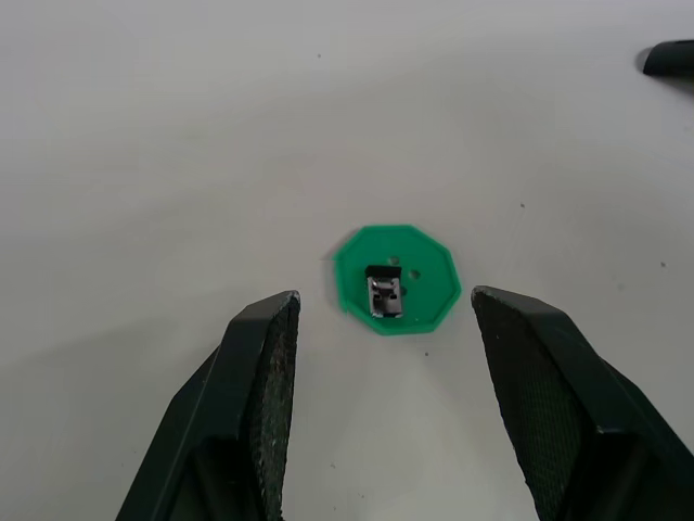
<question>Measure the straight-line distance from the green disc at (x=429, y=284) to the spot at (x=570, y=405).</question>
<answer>10.2cm</answer>
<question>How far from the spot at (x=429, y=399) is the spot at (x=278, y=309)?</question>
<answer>7.7cm</answer>
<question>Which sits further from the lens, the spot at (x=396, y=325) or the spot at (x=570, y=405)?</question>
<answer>The spot at (x=396, y=325)</answer>
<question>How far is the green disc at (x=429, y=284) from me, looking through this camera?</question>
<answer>16.3cm</answer>
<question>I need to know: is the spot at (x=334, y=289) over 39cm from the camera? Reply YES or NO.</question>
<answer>NO</answer>
